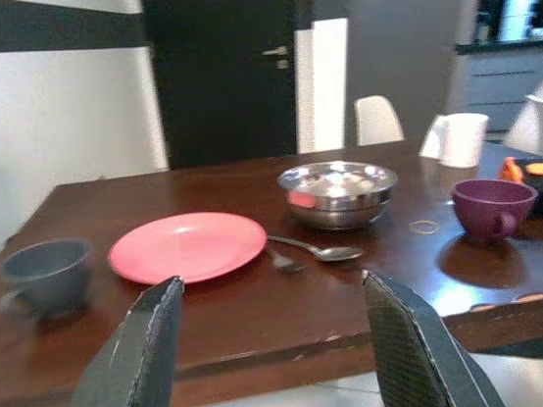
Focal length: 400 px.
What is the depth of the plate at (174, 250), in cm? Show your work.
Real size ≈ 21.2 cm
Opposite edges: (109, 262), (267, 235)
Apparent size = √((267 - 109)² + (262 - 235)²) = 160 px
Depth = focal length · real size / apparent size = 400 · 21.2 / 160 = 53.0 cm
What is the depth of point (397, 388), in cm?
8.5
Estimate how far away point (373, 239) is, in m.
0.549
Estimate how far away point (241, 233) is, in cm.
57.6
